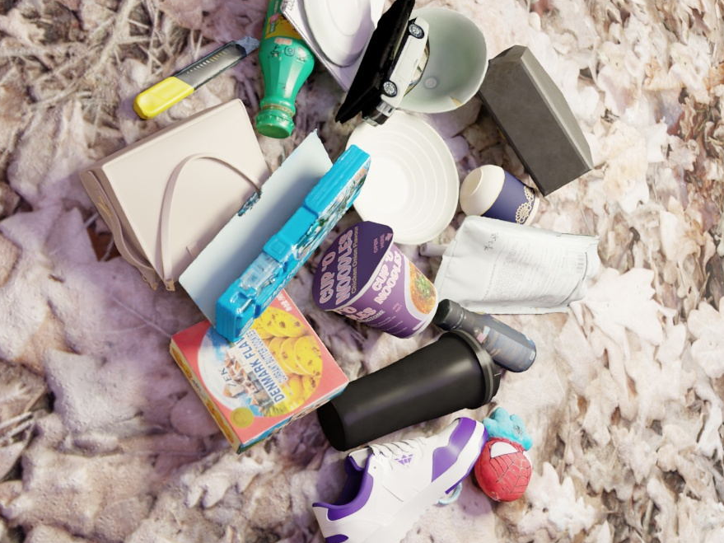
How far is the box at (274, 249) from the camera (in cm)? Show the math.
Edges: (360, 148), (210, 322)
Physical span parallel to the image plane ≈ 25.2 cm
Span in the image = √((360 - 210)² + (322 - 148)²) = 230 px
Focal length ≈ 760 px
Depth = focal length × physical span / span in the image = 760 × 25.2 / 230 = 83.3 cm
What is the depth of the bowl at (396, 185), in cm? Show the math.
Edges: (399, 110), (400, 244)
Physical span parallel to the image plane ≈ 17.6 cm
Span in the image = √((400 - 399)² + (244 - 110)²) = 134 px
Depth = focal length × physical span / span in the image = 760 × 17.6 / 134 = 99.8 cm
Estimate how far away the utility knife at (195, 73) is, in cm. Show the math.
Edges: (135, 111), (258, 40)
Physical span parallel to the image plane ≈ 16.7 cm
Span in the image = √((258 - 135)² + (111 - 40)²) = 142 px
Depth = focal length × physical span / span in the image = 760 × 16.7 / 142 = 89.4 cm
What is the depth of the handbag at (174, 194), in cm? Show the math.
Edges: (113, 237), (266, 160)
Physical span parallel to the image plane ≈ 18.9 cm
Span in the image = √((266 - 113)² + (237 - 160)²) = 171 px
Depth = focal length × physical span / span in the image = 760 × 18.9 / 171 = 84.0 cm
